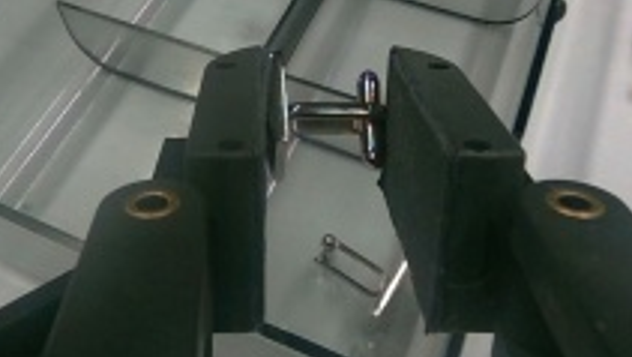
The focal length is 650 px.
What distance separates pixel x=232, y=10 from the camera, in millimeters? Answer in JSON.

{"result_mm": 198}

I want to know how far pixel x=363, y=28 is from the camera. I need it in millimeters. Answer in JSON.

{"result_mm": 193}

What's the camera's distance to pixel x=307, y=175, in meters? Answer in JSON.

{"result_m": 0.169}

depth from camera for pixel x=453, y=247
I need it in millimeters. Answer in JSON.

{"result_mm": 83}

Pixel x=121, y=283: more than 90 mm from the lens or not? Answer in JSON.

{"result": false}

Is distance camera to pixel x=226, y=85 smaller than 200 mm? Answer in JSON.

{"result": true}

